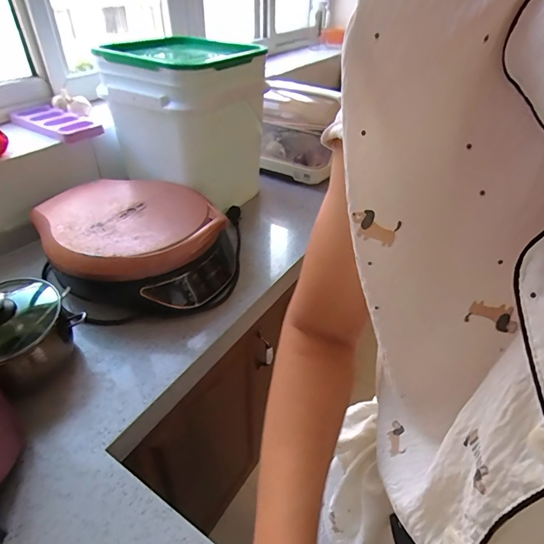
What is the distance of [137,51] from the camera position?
35.68 inches

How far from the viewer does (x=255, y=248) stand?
89.4 cm

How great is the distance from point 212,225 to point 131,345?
24.9 cm

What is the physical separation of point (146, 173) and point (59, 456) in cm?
75.9

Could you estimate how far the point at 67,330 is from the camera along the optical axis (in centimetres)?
58.5

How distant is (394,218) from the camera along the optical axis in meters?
0.212

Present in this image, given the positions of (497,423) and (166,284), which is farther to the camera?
(166,284)

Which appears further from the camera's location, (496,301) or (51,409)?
(51,409)

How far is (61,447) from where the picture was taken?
0.520 meters

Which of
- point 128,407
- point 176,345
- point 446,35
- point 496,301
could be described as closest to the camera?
point 446,35

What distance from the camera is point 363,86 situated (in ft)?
0.609

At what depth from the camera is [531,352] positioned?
162mm

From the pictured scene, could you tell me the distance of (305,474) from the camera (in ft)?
0.966

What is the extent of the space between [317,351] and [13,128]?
100.3 centimetres

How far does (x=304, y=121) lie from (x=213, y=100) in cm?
53.8

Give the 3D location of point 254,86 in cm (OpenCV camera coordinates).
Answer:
(-4.1, -42.8, 88.6)

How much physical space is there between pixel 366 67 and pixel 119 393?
56.4cm

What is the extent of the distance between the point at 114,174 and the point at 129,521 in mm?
828

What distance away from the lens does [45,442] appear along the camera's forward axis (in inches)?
20.64

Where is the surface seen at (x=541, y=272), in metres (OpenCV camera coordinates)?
(0.116, 0.000, 0.165)

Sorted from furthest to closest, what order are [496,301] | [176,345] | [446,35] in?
[176,345]
[496,301]
[446,35]

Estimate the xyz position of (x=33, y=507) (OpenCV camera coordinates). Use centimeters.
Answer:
(-28.6, 28.2, 46.0)

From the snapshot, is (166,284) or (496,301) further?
(166,284)
